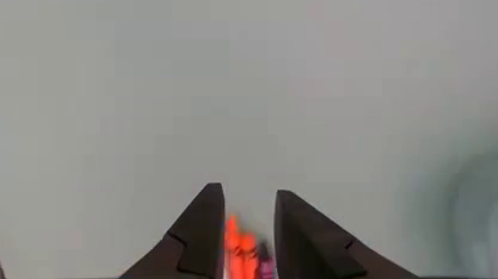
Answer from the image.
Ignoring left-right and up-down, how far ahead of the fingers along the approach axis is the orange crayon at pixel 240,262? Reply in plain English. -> Ignoring sideways offset, the orange crayon at pixel 240,262 is ahead of the fingertips along the gripper's axis by 2.4 in.
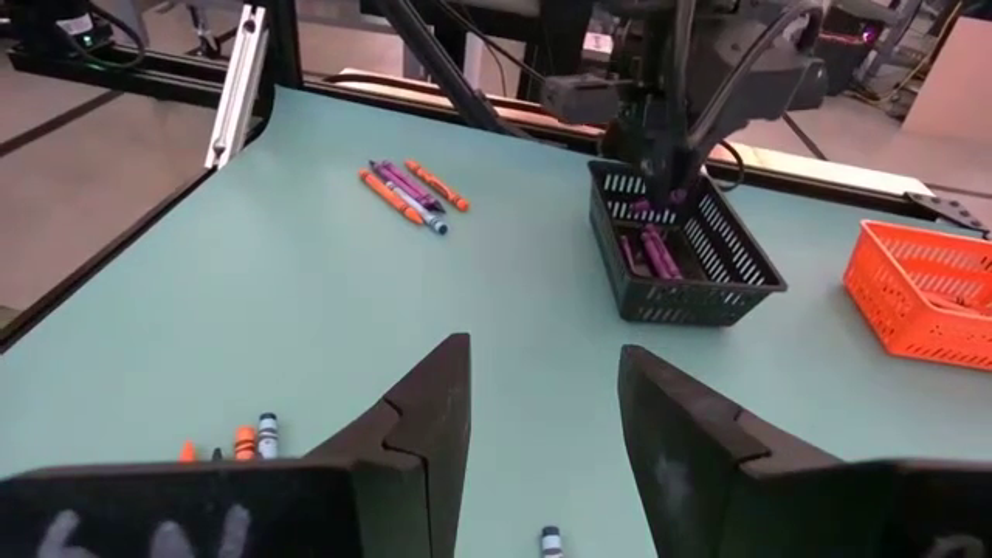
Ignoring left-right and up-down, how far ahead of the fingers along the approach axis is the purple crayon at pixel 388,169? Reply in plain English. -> Ignoring sideways offset, the purple crayon at pixel 388,169 is ahead of the fingertips along the gripper's axis by 14.5 in.
